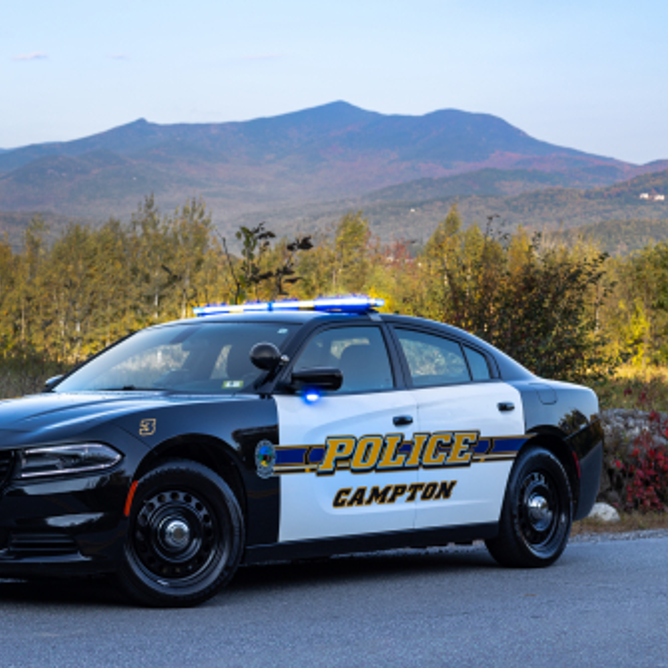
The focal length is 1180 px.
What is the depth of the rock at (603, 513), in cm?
1315.6
